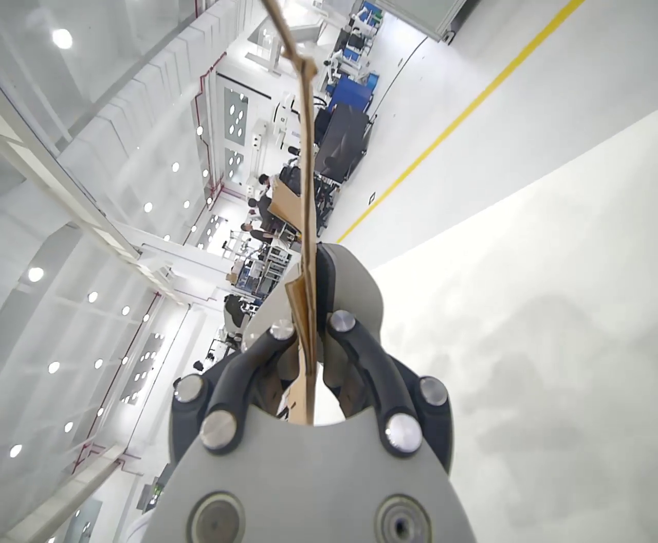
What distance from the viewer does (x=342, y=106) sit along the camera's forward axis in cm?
351.4

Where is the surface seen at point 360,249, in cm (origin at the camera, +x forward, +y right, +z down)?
(241.8, 40.2, -8.6)

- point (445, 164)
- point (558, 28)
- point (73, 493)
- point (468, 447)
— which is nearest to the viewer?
point (468, 447)

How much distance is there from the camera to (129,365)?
6.193 meters

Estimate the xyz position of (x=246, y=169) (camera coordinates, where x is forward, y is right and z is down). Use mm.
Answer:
(6762, -2008, -2429)

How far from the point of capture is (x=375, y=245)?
2.107 m

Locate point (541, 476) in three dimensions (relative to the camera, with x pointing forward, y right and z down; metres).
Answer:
(0.167, 0.180, 0.176)

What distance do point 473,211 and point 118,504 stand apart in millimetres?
8524

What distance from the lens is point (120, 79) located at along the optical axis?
366.0cm

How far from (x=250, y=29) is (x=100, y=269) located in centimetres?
644.9

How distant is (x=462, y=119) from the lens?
1.518 m

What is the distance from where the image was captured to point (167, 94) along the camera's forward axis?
417.3cm

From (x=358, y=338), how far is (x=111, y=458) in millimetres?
8527

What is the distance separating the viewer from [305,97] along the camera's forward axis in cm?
7.7

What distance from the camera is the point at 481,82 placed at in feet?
4.719

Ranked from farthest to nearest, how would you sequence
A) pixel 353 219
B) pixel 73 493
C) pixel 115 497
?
pixel 115 497 → pixel 73 493 → pixel 353 219

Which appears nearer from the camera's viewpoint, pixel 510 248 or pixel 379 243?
pixel 510 248

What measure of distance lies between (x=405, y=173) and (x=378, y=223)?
0.487m

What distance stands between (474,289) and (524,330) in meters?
0.081

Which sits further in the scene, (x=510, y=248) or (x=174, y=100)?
(x=174, y=100)

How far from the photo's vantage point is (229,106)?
20.459 feet

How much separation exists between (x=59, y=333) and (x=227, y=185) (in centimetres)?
501.1

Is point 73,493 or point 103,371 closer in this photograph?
point 73,493
